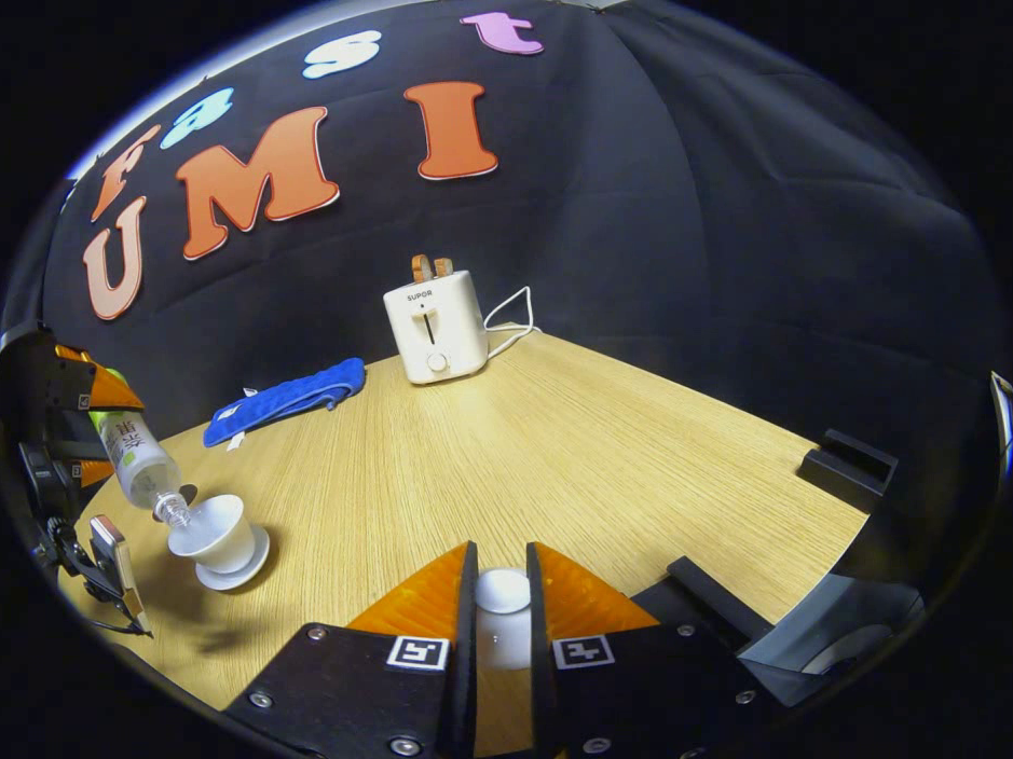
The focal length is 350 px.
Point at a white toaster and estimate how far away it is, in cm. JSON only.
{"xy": [435, 327], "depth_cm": 51.8}
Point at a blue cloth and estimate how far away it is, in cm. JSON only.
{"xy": [286, 398], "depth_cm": 58.1}
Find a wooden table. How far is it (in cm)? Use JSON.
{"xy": [580, 453], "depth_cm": 27.4}
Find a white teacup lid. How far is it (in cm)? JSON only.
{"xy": [502, 592], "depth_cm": 10.7}
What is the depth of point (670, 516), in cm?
18.0
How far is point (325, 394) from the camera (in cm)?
58.1
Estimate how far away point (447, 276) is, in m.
0.532
